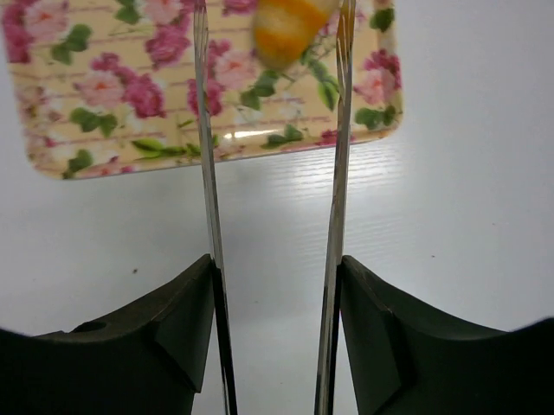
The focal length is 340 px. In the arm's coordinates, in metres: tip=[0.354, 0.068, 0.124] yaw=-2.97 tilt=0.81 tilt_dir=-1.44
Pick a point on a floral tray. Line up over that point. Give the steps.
Floral tray: pixel (102, 68)
Where the gripper would land: (271, 229)
Error right in the picture ≈ -0.133 m
Error up in the picture ≈ 0.130 m
Picture right, in the arm's axes = (cos(yaw), sin(yaw)) = (cos(-2.97), sin(-2.97)) = (-0.985, -0.171)
Picture up, in the arm's axes = (-sin(yaw), cos(yaw)) = (0.171, -0.985)
Move = error right × picture right + error up × picture up = -0.133 × (-0.985, -0.171) + 0.130 × (0.171, -0.985) = (0.153, -0.105) m
New position = tip + move = (0.354, 0.068) + (0.153, -0.105) = (0.507, -0.037) m
Length of the move = √(0.153² + (-0.105)²) = 0.186 m
Lined up before the move (within 0.02 m)? 0.186 ≥ 0.02, so no
